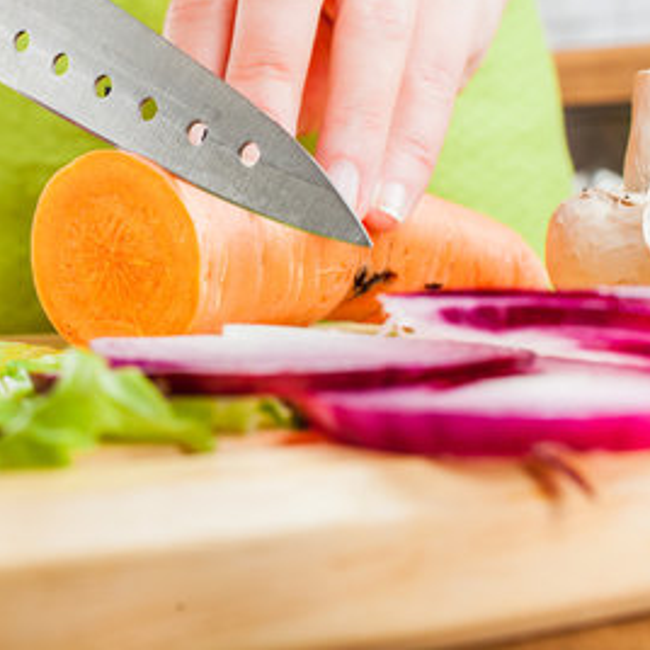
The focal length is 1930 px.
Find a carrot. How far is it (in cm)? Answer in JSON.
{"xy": [231, 258], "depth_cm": 46.3}
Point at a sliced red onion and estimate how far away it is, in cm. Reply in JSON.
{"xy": [525, 413], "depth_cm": 32.0}
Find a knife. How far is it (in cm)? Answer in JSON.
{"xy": [98, 59], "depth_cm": 44.6}
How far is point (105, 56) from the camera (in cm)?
44.4
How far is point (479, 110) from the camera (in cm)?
60.7
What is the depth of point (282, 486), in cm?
30.7
